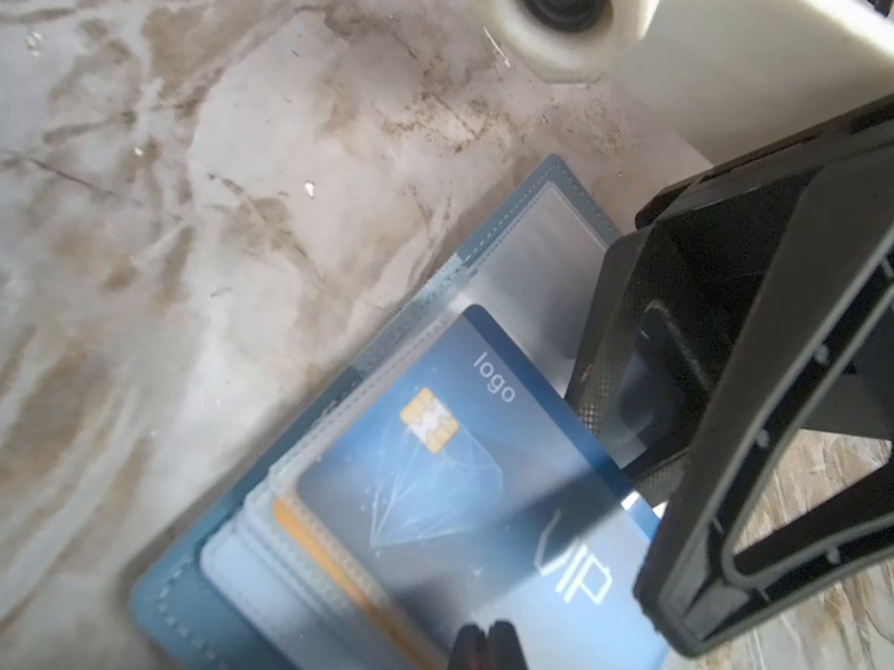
The horizontal offset in the image from the tool tip to the bright blue credit card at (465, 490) is 0.004 m to the left.
In the gripper's frame, the bright blue credit card's up/down displacement from the approach line is 0.015 m up.
Measured along the approach axis, the fingertips are short of the bright blue credit card by 0.023 m.
